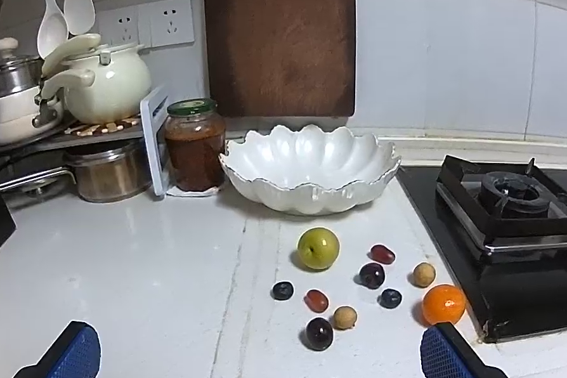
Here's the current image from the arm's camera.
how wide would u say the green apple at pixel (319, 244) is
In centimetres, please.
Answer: ~4.7 cm
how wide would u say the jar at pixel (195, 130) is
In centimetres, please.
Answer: ~9.3 cm
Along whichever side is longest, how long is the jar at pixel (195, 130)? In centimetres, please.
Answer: ~15.3 cm
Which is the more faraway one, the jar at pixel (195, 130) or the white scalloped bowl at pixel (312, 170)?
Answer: the white scalloped bowl
